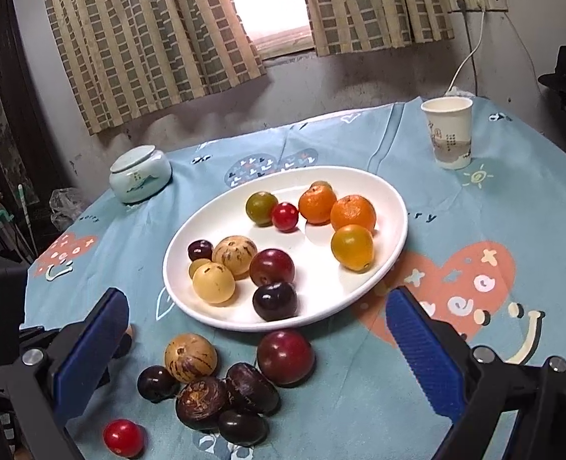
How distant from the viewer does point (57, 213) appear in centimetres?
108.7

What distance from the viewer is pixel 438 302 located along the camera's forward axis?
0.224 meters

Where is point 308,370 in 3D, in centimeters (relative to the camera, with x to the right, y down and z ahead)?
(1.9, 9.7, 19.8)

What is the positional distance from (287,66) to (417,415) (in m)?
1.105

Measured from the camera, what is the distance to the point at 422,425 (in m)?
0.152

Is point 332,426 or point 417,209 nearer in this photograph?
point 332,426

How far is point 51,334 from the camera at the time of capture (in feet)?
0.733

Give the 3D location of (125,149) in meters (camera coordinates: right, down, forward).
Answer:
(-0.751, -0.375, 1.310)

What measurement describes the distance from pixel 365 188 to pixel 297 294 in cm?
15.6

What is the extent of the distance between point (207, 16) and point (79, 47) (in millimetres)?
666

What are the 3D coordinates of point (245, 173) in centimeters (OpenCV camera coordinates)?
(-6.6, -9.8, 53.3)

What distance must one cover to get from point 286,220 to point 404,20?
0.796 m

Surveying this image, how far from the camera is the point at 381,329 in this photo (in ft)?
0.736

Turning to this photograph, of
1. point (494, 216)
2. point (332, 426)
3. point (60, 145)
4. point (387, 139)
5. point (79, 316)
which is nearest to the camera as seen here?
point (332, 426)

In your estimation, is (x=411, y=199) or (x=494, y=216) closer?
(x=494, y=216)

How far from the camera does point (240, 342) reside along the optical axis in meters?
0.249

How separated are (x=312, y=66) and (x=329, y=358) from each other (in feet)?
3.384

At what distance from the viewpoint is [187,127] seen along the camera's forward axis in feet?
3.951

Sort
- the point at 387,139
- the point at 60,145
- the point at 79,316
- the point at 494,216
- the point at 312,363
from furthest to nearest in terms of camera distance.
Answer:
1. the point at 60,145
2. the point at 387,139
3. the point at 79,316
4. the point at 494,216
5. the point at 312,363

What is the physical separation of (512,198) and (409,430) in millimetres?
258

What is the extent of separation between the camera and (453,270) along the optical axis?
24.2cm

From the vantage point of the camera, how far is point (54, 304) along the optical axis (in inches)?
13.72

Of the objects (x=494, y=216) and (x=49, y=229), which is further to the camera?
(x=49, y=229)
